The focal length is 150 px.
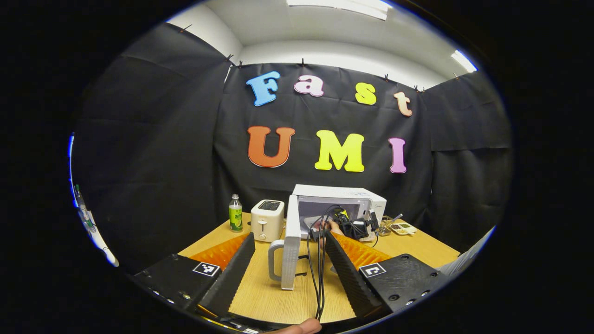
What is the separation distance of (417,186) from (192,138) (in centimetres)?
157.9

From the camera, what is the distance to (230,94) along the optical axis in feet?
2.866

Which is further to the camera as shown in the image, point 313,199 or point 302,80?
point 302,80

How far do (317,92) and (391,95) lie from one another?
2.080 ft

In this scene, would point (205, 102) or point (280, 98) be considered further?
point (280, 98)

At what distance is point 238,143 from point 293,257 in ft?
2.774

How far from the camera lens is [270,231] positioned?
0.530 m

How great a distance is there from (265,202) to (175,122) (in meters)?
0.700

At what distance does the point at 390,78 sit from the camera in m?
0.909

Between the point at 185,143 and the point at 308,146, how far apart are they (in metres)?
0.753

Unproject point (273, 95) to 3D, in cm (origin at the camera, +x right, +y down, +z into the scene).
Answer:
(-15.2, -60.1, 93.6)

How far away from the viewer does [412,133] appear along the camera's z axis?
0.851 meters

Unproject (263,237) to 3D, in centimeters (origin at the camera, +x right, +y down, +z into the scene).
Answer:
(-12.3, 31.1, 52.6)

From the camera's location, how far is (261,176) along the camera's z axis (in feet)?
2.997

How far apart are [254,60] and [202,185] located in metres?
1.230

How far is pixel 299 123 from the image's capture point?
0.934 m

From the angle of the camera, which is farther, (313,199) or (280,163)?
(280,163)

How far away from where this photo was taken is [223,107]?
859 millimetres

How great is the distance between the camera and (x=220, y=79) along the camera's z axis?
789 mm

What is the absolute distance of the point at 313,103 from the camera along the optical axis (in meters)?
0.934

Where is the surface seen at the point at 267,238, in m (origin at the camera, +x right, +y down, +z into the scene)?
(-0.107, 0.315, 0.531)

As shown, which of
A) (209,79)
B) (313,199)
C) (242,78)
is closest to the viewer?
(313,199)

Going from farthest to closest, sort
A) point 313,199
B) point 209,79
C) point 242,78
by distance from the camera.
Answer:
point 242,78, point 209,79, point 313,199
